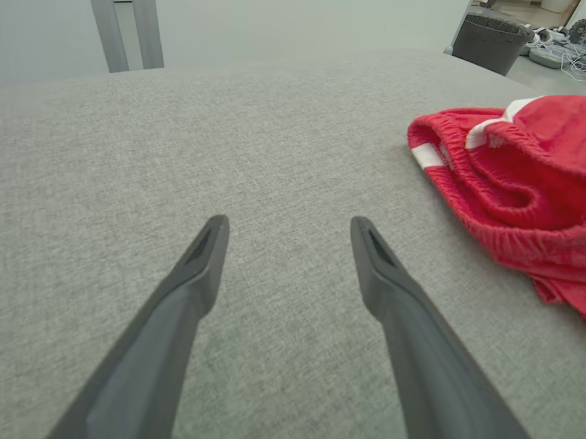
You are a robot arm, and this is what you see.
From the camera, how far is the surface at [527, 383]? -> Approximately 0.126 m.
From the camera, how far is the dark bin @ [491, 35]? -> Approximately 1.035 m.
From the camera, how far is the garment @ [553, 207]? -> Approximately 0.152 m.
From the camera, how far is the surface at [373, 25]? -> Approximately 0.766 m.
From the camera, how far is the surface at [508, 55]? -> Approximately 1.069 m.
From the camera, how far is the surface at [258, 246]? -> Approximately 0.142 m.
